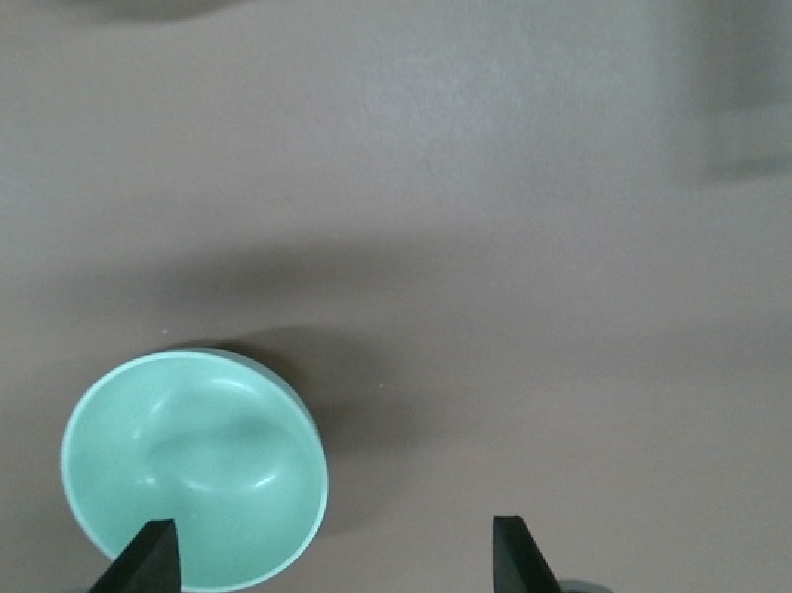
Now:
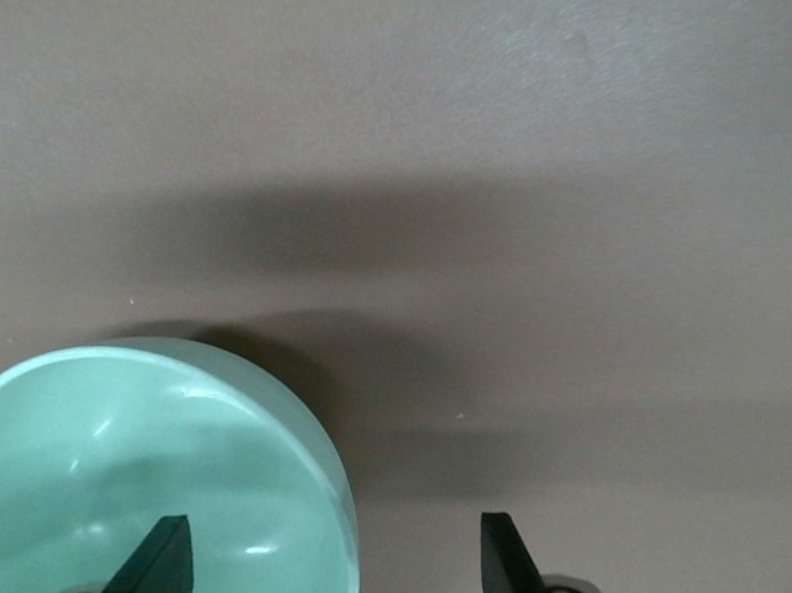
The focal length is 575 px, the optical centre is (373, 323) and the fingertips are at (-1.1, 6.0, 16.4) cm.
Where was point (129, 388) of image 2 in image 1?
[171, 384]
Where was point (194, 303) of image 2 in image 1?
[206, 328]
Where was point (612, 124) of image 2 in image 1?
[449, 207]
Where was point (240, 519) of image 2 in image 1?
[243, 467]
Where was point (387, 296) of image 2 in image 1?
[329, 315]
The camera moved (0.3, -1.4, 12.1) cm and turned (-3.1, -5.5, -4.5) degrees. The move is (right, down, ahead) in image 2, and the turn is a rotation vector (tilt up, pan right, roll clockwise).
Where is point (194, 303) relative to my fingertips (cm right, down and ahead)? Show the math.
In image 1: (206, 328)
Lens distortion: small
Corrected for the turn = (206, 328) rotated by (3.1, 5.5, 4.5) degrees = (265, 286)
Shift in x = 265 − 194 = 71 px
Pixels from centre = 265 − 373 = -108 px
Depth = (focal length × move right − pixels from centre × move ahead) ÷ shift = (575 × 0.3 − (-108) × 12.1) ÷ 71 = (172.5 − (-1306.8)) ÷ 71 = 1479.3 ÷ 71 = 20.8 cm
Right of the camera = (x − centre x) × depth ÷ focal length = (194 − 373) × 20.8 ÷ 575 = -6.5 cm
Down from the camera = (y − centre y) × depth ÷ focal length = (303 − 323) × 20.8 ÷ 575 = -0.7 cm
Offset = (right, down, depth) − fingertips = (-6.5, -0.7, 20.8) − (-1.1, 6.0, 16.4) = (-5.4, -6.7, 4.4) cm
Would the fingertips close on that exact spot? no
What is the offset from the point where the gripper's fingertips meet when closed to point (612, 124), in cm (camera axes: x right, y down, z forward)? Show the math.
In image 1: (449, 207)
Lens distortion: small
Corrected for the turn = (449, 207) rotated by (3.1, 5.5, 4.5) degrees = (518, 181)
Shift in x = 518 − 612 = -94 px
Pixels from centre = 518 − 373 = 145 px
Depth = (focal length × move right − pixels from centre × move ahead) ÷ shift = (575 × 0.3 − 145 × 12.1) ÷ (-94) = (172.5 − 1754.5) ÷ (-94) = -1582 ÷ (-94) = 16.8 cm
Right of the camera = (x − centre x) × depth ÷ focal length = (612 − 373) × 16.8 ÷ 575 = 7.0 cm
Down from the camera = (y − centre y) × depth ÷ focal length = (124 − 323) × 16.8 ÷ 575 = -5.8 cm
Offset = (right, down, depth) − fingertips = (7.0, -5.8, 16.8) − (-1.1, 6.0, 16.4) = (8.1, -11.8, 0.4) cm
Would the fingertips close on that exact spot? no
